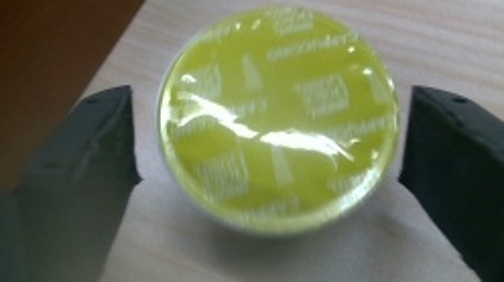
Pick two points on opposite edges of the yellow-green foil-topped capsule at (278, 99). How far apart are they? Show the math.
Actual size ≈ 4.9 cm
Edges: (278, 9), (278, 234)
Size in the image = 234 − 9 = 225 px
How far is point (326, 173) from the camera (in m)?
0.10
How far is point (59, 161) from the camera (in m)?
0.07
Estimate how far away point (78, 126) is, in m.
0.08
